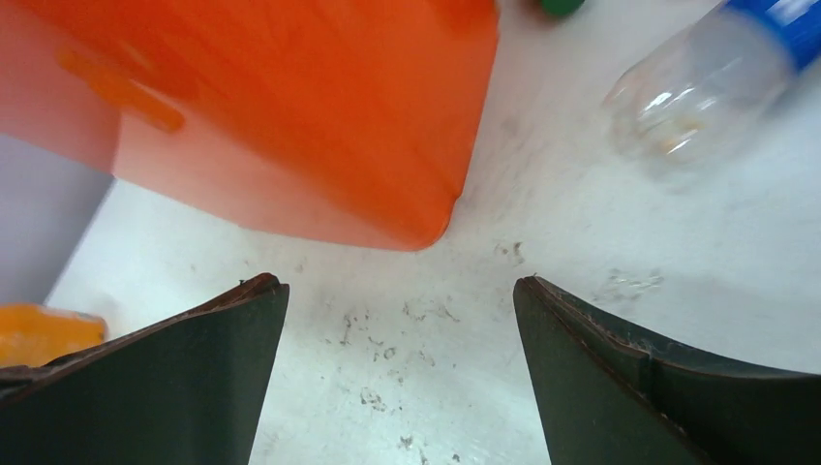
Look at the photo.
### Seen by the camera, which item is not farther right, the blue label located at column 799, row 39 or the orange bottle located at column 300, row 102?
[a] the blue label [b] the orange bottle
[b]

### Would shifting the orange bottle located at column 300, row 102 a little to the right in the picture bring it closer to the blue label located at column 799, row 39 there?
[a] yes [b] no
[a]

